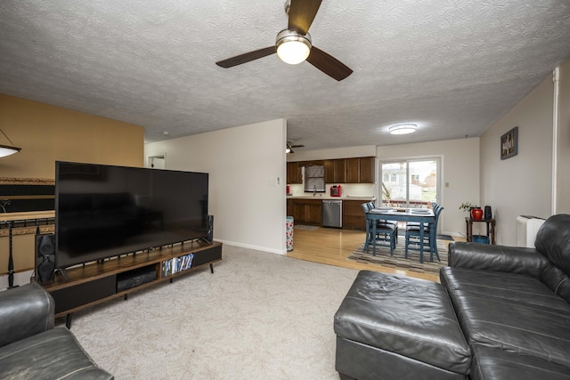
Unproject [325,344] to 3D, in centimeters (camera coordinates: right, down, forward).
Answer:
(31, 118, 171)

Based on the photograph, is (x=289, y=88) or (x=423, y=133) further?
(x=423, y=133)

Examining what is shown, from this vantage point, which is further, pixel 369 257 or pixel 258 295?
pixel 369 257

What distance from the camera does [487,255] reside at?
195cm

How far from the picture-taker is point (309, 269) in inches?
130

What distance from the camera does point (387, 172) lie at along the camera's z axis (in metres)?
6.64

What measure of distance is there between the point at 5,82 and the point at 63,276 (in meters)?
2.48

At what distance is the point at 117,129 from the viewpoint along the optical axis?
417 cm

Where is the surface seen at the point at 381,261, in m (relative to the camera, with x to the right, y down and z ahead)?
(1.57, 1.16, 3.65)

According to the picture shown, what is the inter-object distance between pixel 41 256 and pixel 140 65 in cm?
194

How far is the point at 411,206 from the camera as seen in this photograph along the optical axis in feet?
20.7

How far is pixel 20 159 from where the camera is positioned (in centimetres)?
315

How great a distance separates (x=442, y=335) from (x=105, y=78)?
372 centimetres

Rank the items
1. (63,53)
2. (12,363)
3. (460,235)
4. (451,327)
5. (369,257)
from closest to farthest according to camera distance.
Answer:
(12,363)
(451,327)
(63,53)
(369,257)
(460,235)

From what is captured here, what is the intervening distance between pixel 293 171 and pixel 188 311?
19.7ft

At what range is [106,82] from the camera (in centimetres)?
263

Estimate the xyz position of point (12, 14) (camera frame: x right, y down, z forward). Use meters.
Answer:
(-1.91, -1.23, 1.58)

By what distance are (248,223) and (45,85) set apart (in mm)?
3372

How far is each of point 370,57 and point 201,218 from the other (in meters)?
2.76

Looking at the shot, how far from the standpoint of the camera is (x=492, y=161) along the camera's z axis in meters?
4.36

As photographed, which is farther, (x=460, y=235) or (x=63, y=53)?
(x=460, y=235)

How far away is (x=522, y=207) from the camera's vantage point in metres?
3.02

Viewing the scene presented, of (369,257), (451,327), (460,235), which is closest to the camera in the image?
(451,327)
